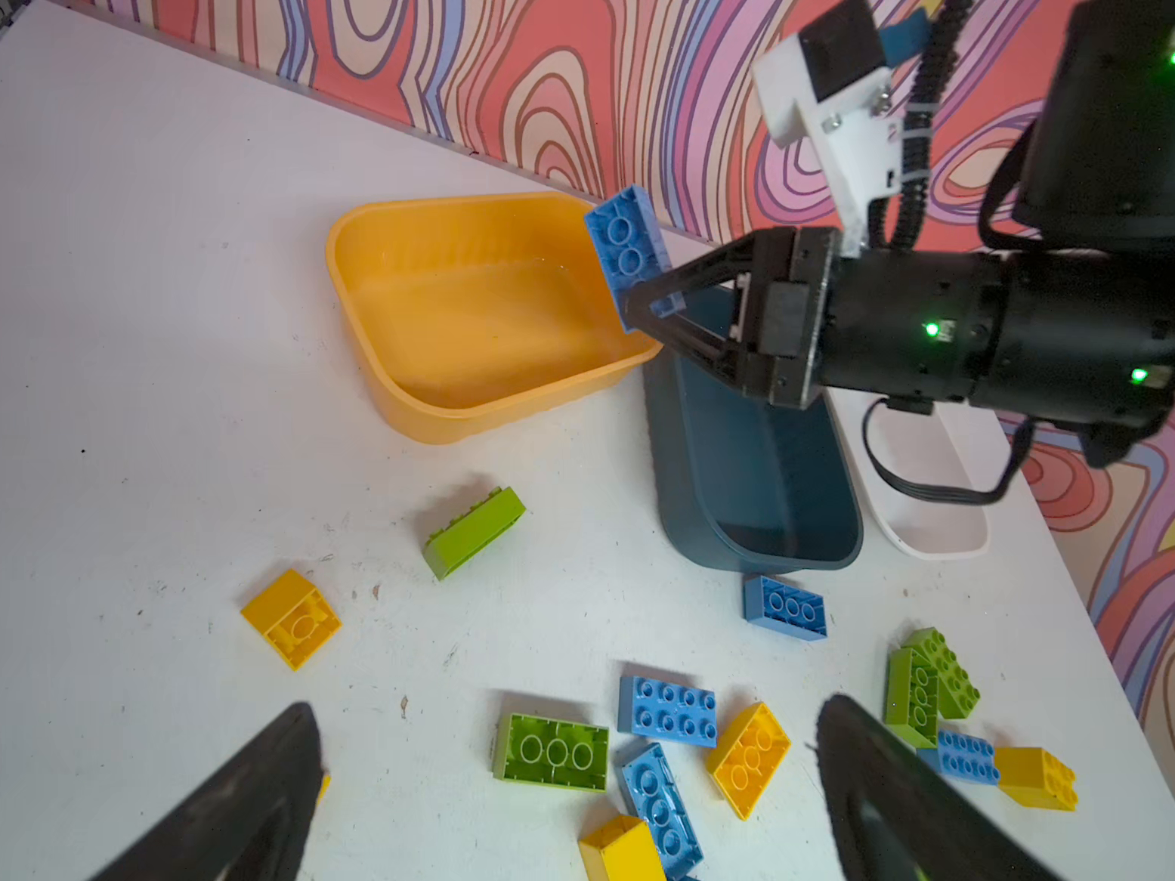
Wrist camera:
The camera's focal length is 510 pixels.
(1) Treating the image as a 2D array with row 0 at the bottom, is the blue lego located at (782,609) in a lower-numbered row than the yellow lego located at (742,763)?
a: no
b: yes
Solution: a
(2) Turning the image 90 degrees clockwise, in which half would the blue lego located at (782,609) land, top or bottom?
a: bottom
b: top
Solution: a
